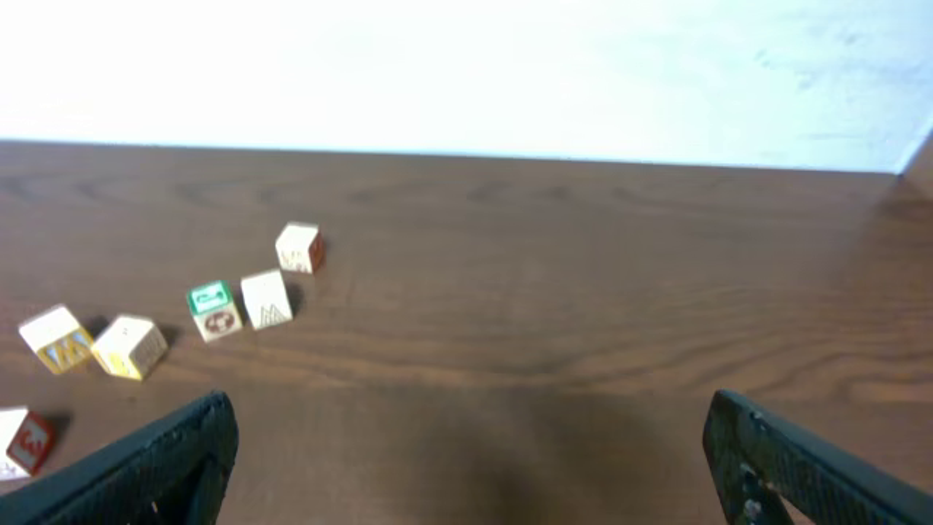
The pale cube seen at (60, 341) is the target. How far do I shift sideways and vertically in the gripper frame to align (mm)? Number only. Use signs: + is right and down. (-283, 117)
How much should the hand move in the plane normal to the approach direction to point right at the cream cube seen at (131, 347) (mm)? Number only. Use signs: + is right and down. (-228, 117)
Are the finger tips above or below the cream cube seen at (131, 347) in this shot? below
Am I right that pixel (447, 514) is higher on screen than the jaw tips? no
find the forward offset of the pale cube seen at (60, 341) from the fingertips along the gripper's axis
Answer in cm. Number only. 20.2
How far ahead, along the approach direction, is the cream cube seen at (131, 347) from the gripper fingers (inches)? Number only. 7.7
